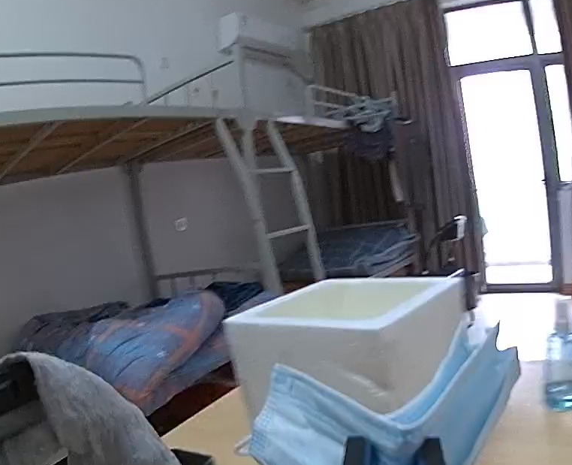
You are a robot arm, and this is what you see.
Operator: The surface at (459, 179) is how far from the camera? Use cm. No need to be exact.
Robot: about 360 centimeters
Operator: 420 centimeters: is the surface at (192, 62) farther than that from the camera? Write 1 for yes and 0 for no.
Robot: 0
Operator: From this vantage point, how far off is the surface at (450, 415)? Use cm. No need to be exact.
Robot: about 12 centimeters
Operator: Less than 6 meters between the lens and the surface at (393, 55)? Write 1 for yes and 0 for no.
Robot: 1
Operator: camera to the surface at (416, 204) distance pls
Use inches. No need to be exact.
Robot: about 144 inches
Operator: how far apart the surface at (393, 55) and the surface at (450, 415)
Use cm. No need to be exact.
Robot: about 413 centimeters
